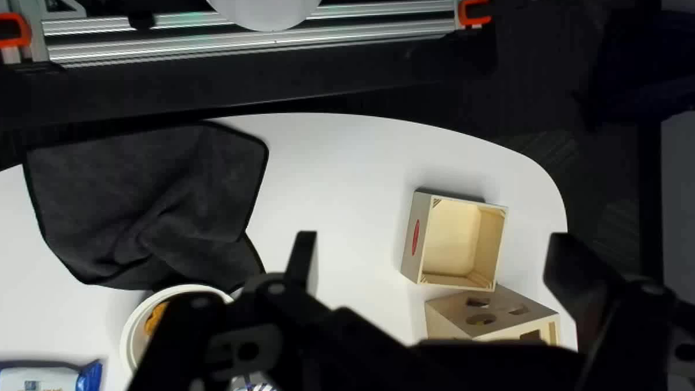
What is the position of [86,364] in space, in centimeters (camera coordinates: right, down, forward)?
(-34.2, 22.1, 55.9)

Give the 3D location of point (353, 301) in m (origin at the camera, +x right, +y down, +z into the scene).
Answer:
(0.010, 0.164, 0.652)

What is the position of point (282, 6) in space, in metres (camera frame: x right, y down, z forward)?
(-0.063, -0.184, 0.416)

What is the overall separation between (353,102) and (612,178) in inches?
44.78

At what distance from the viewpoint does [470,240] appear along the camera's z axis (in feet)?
2.280

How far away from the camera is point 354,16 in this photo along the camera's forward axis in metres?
0.472

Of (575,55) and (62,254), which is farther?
(575,55)

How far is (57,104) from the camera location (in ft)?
1.370

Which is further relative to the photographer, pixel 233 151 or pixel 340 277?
pixel 340 277

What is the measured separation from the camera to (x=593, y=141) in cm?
167.8

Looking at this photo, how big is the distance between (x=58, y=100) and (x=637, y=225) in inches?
80.35

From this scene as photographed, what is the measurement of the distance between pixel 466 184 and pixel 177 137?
435 millimetres

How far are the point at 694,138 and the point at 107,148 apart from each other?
188.5 centimetres

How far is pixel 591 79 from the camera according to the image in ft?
5.395

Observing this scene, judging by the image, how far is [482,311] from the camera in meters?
0.623

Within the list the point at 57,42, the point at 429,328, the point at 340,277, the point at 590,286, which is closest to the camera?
the point at 590,286

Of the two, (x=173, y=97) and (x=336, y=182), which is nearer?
(x=173, y=97)

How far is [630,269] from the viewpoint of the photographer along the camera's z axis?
1.801m

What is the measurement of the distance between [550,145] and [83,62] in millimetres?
1599

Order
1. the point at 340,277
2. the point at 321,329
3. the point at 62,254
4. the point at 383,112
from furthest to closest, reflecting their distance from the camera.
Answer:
the point at 383,112 > the point at 340,277 > the point at 62,254 > the point at 321,329

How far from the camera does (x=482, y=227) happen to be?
2.268 feet

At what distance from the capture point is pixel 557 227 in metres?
0.740

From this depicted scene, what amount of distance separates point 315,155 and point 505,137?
116.2 cm
